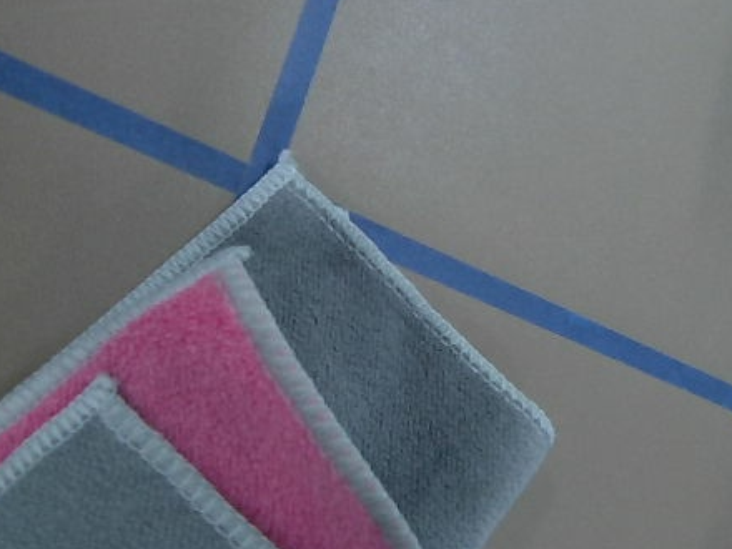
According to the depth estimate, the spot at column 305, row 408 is 195 mm from the camera.
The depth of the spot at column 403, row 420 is 240 mm.
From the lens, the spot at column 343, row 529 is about 191 mm away.
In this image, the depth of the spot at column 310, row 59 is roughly 247 mm.
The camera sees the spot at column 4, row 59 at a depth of 212 mm.
